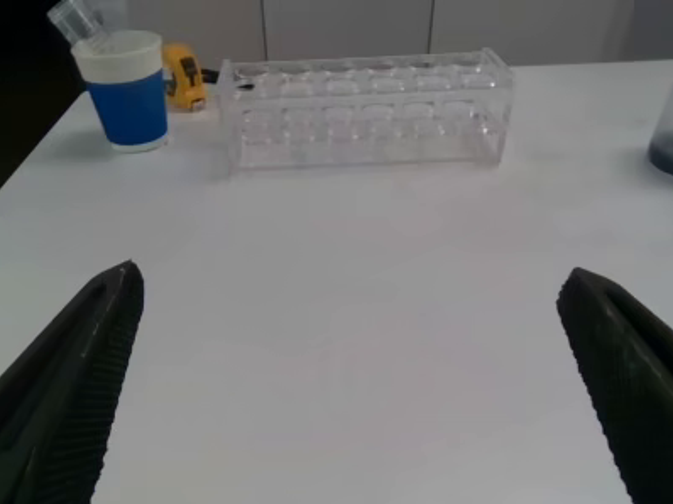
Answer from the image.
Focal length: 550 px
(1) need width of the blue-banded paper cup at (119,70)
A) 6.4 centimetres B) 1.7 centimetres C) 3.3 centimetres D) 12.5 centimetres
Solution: A
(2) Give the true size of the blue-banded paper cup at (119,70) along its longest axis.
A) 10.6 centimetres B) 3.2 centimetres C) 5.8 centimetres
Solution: A
